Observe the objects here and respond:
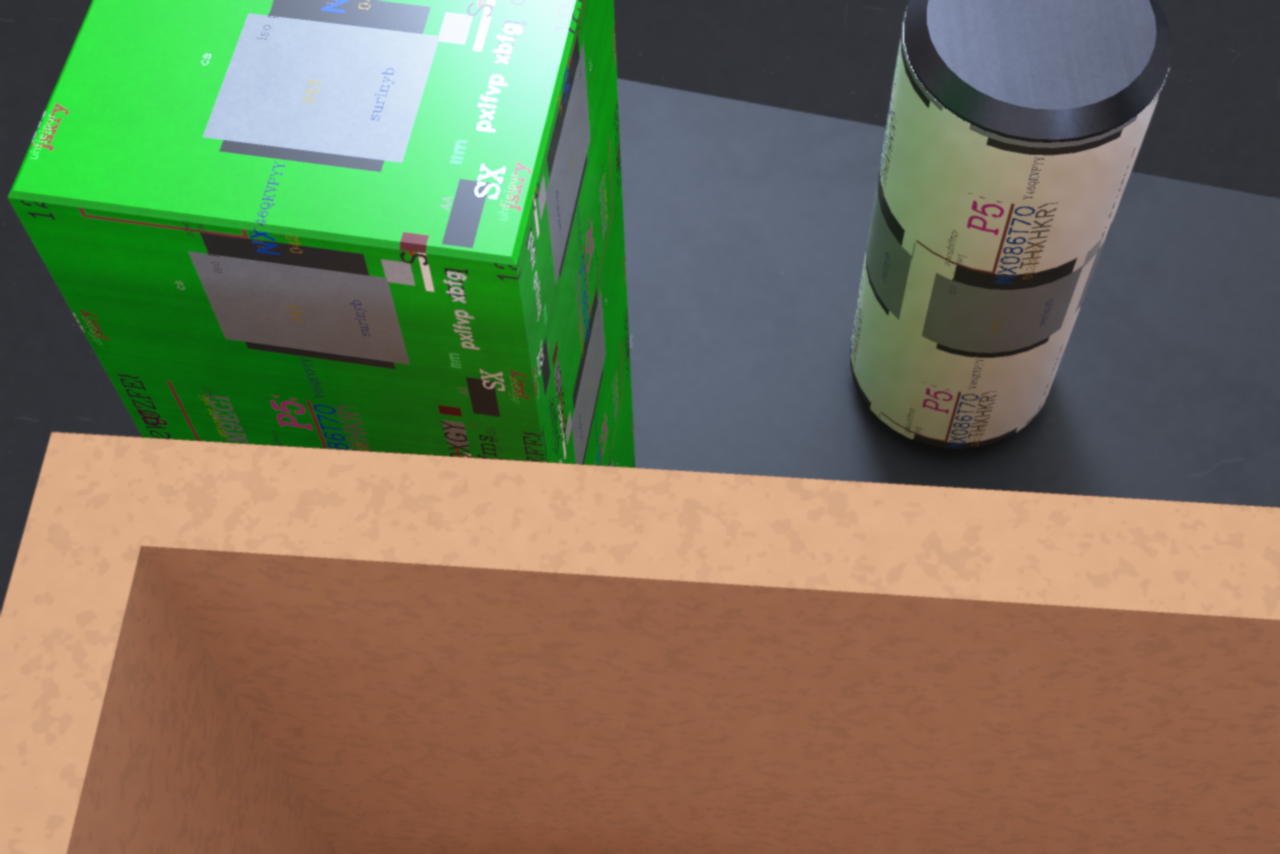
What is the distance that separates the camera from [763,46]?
66.07 inches

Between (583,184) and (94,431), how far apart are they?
129.4cm

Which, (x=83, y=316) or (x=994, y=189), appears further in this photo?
(x=994, y=189)

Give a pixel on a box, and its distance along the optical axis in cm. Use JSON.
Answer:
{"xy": [346, 223], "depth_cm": 23.0}

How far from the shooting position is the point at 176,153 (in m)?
0.24

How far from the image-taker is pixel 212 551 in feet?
0.64

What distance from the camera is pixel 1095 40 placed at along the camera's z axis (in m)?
0.34

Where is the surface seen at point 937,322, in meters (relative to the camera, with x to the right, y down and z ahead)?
(0.068, -0.024, 0.395)

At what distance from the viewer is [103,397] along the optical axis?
59.07 inches

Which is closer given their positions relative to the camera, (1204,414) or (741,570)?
(741,570)

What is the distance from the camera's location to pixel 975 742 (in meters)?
0.23

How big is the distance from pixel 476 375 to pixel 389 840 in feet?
0.30

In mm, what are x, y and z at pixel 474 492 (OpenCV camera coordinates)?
(-19, 7, 197)

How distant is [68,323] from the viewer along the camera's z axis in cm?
153.8

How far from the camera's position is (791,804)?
260mm

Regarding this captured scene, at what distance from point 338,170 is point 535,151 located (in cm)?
2.7

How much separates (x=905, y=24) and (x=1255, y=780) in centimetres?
17.4

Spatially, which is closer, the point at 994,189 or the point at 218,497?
the point at 218,497
